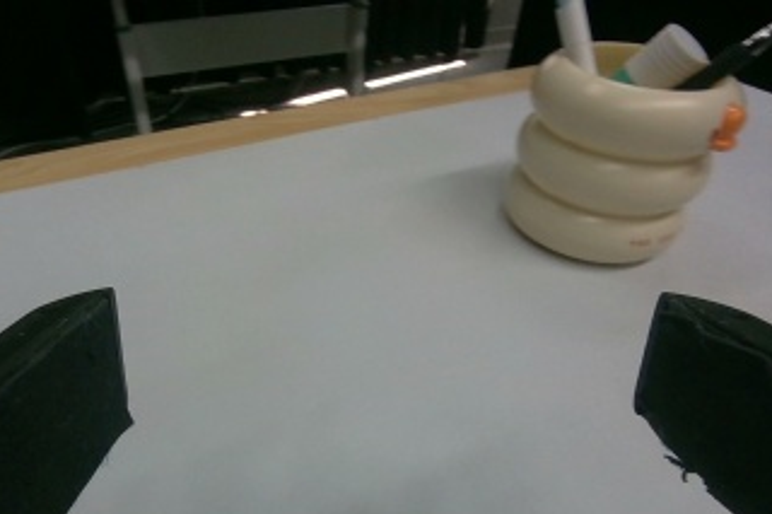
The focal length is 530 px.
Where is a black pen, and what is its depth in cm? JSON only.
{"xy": [741, 54], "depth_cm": 25.5}
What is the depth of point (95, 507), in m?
0.186
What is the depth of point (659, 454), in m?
0.208
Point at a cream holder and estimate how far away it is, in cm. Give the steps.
Pixel: (618, 138)
Endpoints: (523, 123), (703, 187)
Apparent size = √((703 - 523)² + (187 - 123)²) = 191 px
Actual size ≈ 9.7 cm
Depth = focal length · actual size / apparent size = 530 · 9.7 / 191 = 26.9 cm
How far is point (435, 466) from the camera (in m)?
0.202
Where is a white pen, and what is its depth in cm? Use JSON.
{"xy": [570, 27], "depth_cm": 27.1}
